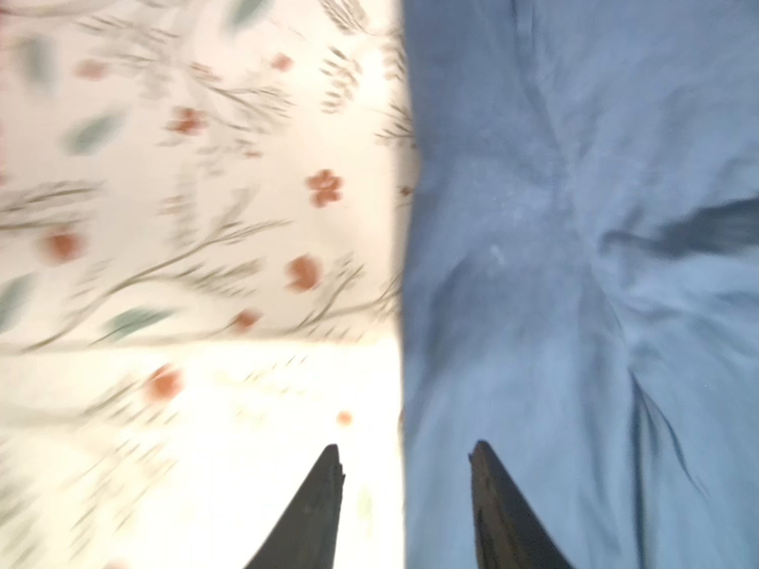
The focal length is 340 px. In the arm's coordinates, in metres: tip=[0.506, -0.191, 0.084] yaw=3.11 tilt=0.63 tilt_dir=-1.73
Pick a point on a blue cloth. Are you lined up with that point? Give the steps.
Blue cloth: pixel (600, 230)
Where the gripper would land, going straight down: (390, 411)
Gap right in the picture ≈ 0.097 m
Gap up in the picture ≈ 0.076 m
Picture right, in the arm's axes = (cos(yaw), sin(yaw)) = (cos(3.11), sin(3.11)) = (-1.000, 0.032)
Picture up, in the arm's axes = (-sin(yaw), cos(yaw)) = (-0.032, -1.000)
Move = gap right * picture right + gap up * picture up = 0.097 * (-1.000, 0.032) + 0.076 * (-0.032, -1.000) = (-0.099, -0.073) m
Goal = tip + move = (0.506, -0.191) + (-0.099, -0.073) = (0.407, -0.264) m
Distance to move = sqrt((-0.099)^2 + (-0.073)^2) = 0.123 m
Lined up (within 0.02 m)? 0.123 >= 0.02, so no
